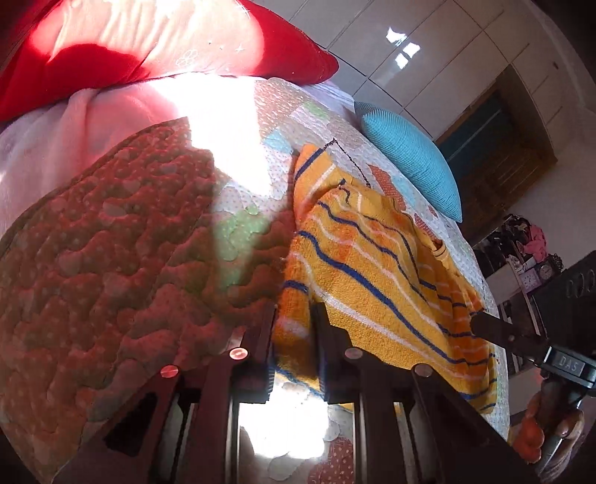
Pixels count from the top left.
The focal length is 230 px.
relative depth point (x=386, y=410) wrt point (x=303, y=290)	-66 millimetres
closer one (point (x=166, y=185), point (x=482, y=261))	point (x=166, y=185)
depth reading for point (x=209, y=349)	96 millimetres
